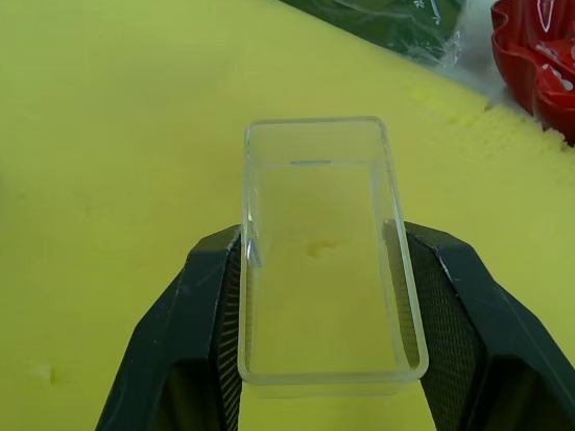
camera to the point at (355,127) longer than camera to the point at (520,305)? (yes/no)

Yes

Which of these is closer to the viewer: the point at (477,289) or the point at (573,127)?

The point at (477,289)

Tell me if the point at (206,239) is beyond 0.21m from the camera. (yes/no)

No

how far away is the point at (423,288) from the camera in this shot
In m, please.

0.079m

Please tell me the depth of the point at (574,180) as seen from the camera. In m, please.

0.227m

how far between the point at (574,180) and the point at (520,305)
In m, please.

0.207m

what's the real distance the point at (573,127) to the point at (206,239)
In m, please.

0.262m

